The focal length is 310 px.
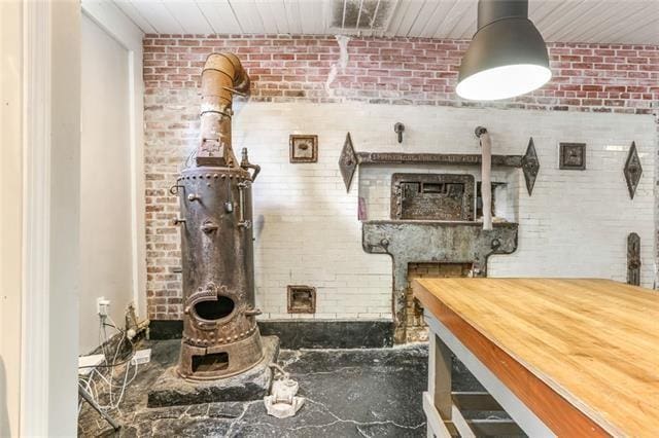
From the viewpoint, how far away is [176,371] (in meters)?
2.27

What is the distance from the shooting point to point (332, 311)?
118 inches

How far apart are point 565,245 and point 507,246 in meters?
0.60

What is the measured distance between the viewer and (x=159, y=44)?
2.97 metres

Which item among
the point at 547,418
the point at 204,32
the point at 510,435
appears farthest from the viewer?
the point at 204,32

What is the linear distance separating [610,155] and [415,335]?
2594 millimetres

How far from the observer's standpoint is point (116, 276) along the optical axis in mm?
2664

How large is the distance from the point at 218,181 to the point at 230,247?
0.46m

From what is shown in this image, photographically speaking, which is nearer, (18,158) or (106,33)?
(18,158)

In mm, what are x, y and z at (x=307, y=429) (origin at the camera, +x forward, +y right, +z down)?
(1874, -132, 1256)

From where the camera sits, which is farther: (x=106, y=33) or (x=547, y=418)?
(x=106, y=33)

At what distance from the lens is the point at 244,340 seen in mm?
2271

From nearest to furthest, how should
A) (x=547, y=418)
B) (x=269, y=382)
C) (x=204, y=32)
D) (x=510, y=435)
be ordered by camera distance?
(x=547, y=418) → (x=510, y=435) → (x=269, y=382) → (x=204, y=32)

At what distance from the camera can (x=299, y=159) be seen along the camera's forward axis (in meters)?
2.96

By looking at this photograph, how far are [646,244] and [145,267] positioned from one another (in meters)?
4.90

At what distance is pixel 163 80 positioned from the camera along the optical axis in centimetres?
298

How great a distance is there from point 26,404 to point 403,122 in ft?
9.80

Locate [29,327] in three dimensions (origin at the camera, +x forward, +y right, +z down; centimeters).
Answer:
(83, -79, 29)

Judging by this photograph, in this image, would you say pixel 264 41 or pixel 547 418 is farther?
pixel 264 41

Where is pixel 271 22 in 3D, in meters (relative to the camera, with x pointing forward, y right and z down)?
(2.76, -0.51, -1.74)

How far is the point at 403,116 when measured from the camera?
2992 millimetres

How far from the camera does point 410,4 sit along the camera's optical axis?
2.50 meters

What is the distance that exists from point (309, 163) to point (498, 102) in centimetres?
192
